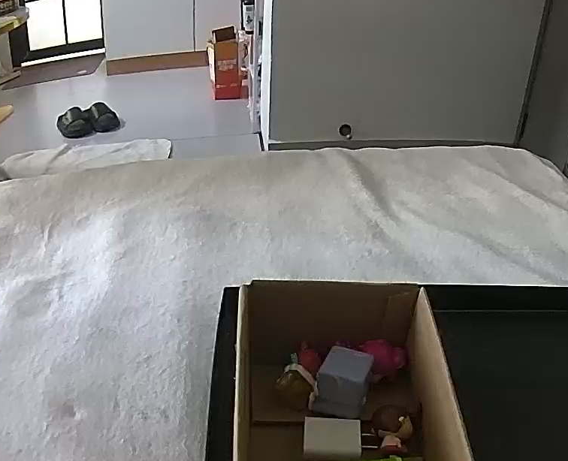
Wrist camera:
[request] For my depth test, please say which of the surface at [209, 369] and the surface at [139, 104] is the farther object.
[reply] My answer is the surface at [139, 104].
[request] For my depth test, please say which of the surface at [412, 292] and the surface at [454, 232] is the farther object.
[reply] My answer is the surface at [454, 232].
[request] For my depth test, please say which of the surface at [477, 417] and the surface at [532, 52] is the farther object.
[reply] My answer is the surface at [532, 52].
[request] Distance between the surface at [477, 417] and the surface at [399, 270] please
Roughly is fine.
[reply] ~9 inches
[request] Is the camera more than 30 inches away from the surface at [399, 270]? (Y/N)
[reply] N
